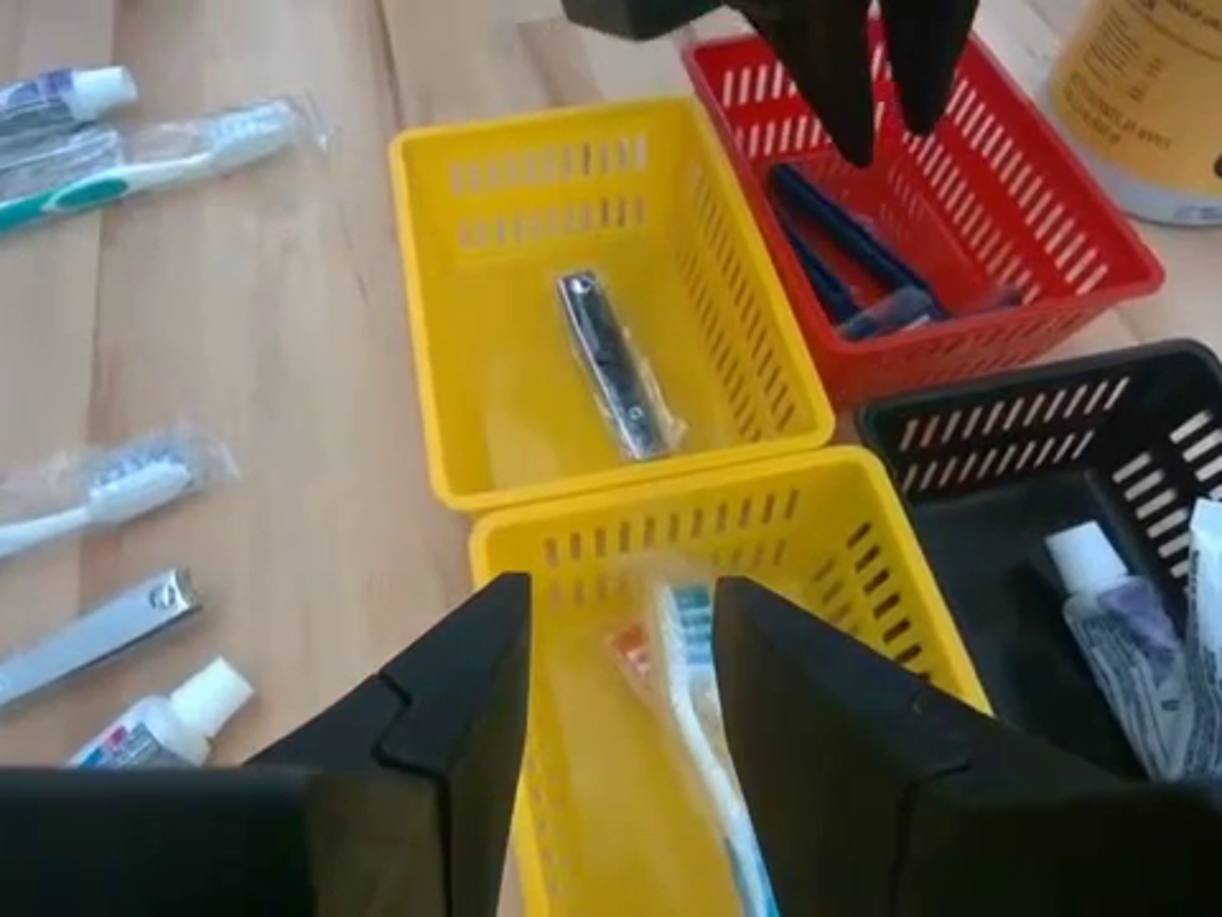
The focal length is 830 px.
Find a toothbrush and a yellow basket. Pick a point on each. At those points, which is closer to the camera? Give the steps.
Toothbrush: pixel (146, 475), depth ≈ 27.7 cm
Yellow basket: pixel (543, 194), depth ≈ 32.0 cm
Compare the depths: 27.7 < 32.0
Closer: toothbrush
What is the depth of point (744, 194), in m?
0.279
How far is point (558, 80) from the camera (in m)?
0.394
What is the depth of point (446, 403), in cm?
25.0
